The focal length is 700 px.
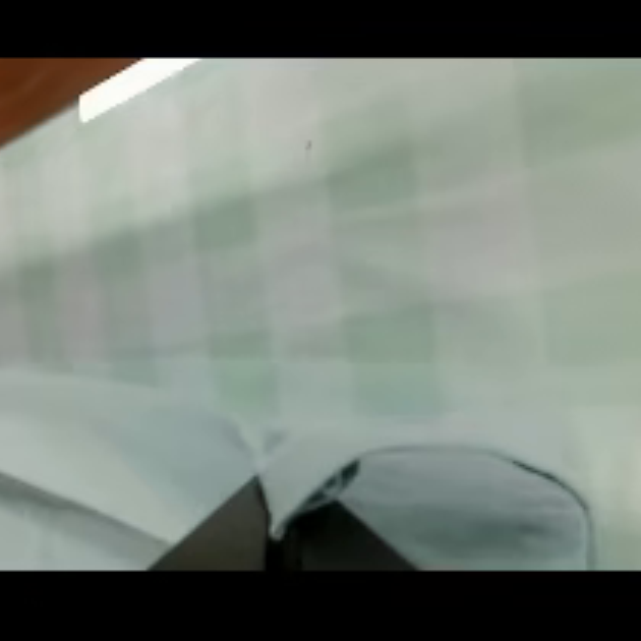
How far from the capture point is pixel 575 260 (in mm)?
232

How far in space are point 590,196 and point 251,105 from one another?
0.493 feet

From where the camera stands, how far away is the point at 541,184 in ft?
0.776

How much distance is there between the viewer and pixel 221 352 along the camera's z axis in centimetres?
32.8

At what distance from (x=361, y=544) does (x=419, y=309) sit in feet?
0.448

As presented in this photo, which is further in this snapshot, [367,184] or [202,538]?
[367,184]

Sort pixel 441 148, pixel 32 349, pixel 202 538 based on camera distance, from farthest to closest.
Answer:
pixel 32 349 > pixel 441 148 > pixel 202 538

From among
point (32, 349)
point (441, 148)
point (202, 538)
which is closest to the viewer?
point (202, 538)

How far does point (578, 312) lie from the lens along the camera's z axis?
232 mm

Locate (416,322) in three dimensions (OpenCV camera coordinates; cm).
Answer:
(3.6, 0.1, 26.6)

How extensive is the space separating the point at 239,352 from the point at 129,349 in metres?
0.081

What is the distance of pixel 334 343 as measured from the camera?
0.289m

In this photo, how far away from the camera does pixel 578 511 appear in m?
0.235

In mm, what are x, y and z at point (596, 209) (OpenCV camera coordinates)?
(86, -35, 227)

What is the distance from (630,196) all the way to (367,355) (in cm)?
10.7

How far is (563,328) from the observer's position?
0.235m

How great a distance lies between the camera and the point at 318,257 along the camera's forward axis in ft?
0.956

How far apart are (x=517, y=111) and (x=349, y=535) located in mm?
159

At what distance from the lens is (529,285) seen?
0.240m

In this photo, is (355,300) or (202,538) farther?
(355,300)

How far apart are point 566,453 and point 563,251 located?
2.61 inches

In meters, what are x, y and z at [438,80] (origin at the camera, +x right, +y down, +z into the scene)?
(0.041, -0.085, 0.256)

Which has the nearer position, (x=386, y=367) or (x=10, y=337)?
(x=386, y=367)
